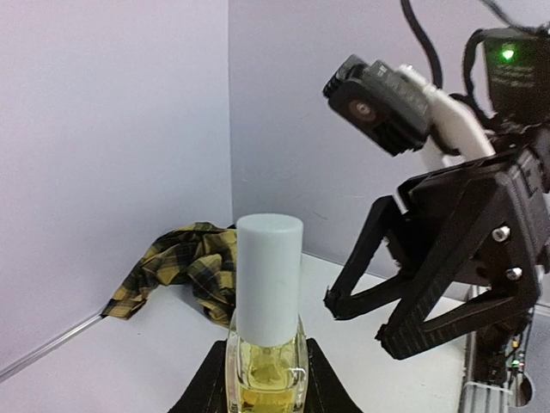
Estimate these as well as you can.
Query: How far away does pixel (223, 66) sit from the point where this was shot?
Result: approx. 30.3 inches
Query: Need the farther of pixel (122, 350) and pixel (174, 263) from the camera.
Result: pixel (174, 263)
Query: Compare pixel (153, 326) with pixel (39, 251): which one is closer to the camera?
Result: pixel (39, 251)
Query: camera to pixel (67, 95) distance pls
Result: approx. 17.2 inches
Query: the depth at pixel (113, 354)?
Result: approx. 18.1 inches
